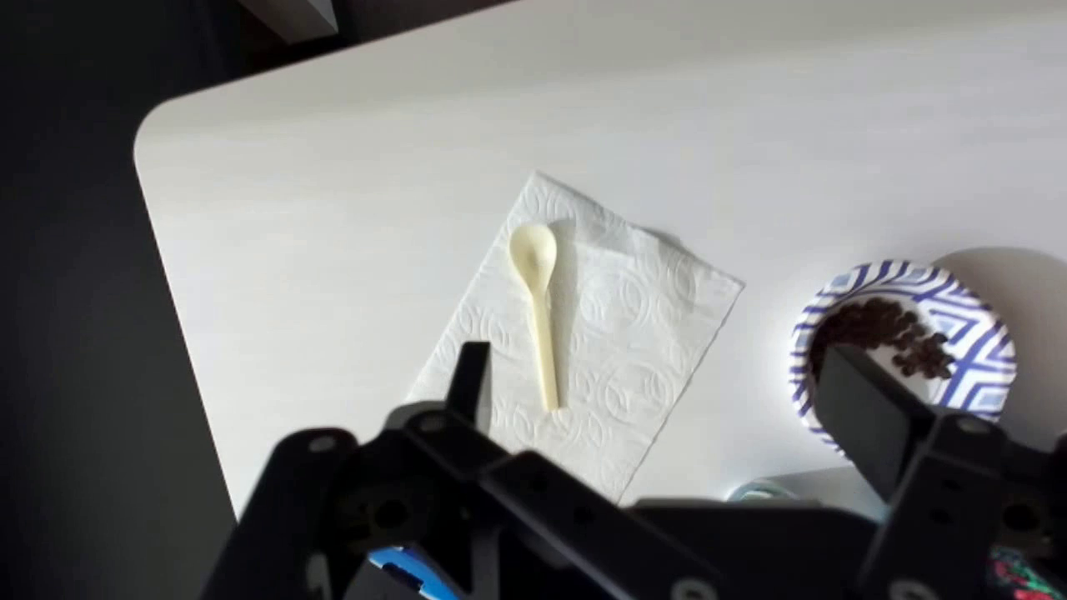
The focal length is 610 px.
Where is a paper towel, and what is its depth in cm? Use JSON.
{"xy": [638, 297], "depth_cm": 45.8}
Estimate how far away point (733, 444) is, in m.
0.46
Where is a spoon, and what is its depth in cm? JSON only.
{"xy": [531, 244], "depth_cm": 46.1}
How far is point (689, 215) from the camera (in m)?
0.46
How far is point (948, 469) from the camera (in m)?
0.10
